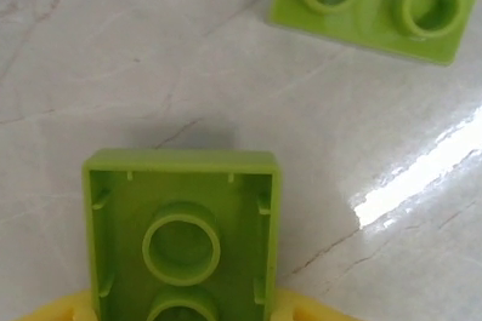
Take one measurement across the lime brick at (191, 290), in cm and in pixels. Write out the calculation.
Real span ~ 3.0 cm
Endpoints: (92, 290), (272, 290)
Span in pixels = 272 - 92 = 180 px
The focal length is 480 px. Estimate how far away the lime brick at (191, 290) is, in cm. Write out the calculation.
Distance = focal length * real span / span in pixels = 480 * 3.0 / 180 = 8.0 cm
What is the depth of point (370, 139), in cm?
9.1
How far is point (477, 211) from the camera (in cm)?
9.2
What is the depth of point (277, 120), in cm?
9.2
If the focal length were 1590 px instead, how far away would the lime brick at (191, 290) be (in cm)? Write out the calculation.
Distance = focal length * real span / span in pixels = 1590 * 3.0 / 180 = 26.5 cm
